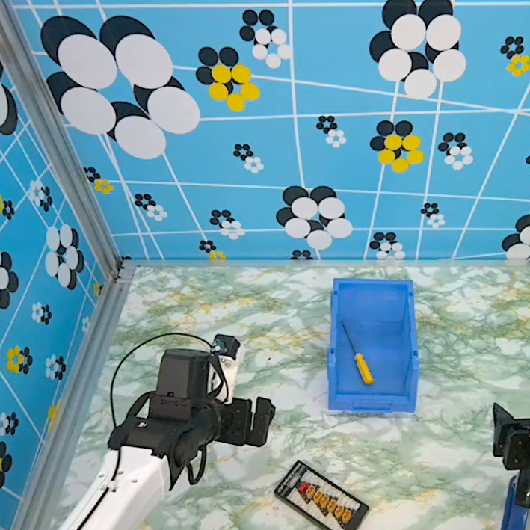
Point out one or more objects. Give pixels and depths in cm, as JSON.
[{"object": "yellow handled screwdriver", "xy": [362, 367], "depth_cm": 103.9}, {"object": "blue plastic bin", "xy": [375, 368], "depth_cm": 106.9}]
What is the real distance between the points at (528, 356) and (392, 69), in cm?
58.7
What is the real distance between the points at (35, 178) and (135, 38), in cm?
30.9
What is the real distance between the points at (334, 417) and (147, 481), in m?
0.48
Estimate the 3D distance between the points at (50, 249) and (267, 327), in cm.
43.1
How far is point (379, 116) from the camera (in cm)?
100.7
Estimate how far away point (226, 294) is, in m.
1.18
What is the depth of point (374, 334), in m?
1.10
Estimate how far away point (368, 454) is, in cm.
94.1
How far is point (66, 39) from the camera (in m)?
0.89
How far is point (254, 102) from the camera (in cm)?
98.5
